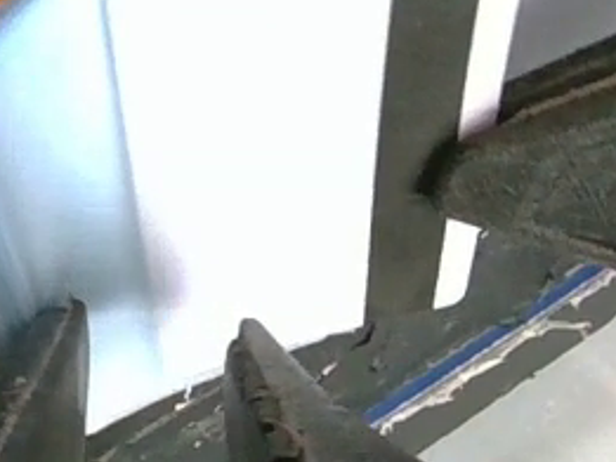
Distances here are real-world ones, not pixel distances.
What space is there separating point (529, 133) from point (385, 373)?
0.474 ft

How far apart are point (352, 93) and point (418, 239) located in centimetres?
4.0

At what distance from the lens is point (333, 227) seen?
6.34 inches

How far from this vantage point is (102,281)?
0.138 m

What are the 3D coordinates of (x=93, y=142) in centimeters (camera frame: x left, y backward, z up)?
(2.5, -11.8, 1.0)

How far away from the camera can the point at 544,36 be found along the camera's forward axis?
0.180 m

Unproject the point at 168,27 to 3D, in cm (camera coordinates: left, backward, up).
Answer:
(1.6, -11.4, 2.3)

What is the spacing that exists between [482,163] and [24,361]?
0.240ft

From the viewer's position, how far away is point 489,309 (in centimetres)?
30.1

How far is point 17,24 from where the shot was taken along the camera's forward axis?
10.0 cm

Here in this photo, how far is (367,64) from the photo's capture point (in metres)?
0.138

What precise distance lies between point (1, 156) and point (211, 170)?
0.115 feet

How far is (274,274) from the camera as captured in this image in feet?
0.535

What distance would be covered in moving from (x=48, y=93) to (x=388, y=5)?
0.047 metres

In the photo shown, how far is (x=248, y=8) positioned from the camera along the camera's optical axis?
0.119 m

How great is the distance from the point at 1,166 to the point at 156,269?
1.59 inches

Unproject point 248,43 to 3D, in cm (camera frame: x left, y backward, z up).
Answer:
(0.7, -12.3, 2.3)

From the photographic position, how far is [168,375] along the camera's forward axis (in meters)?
0.168
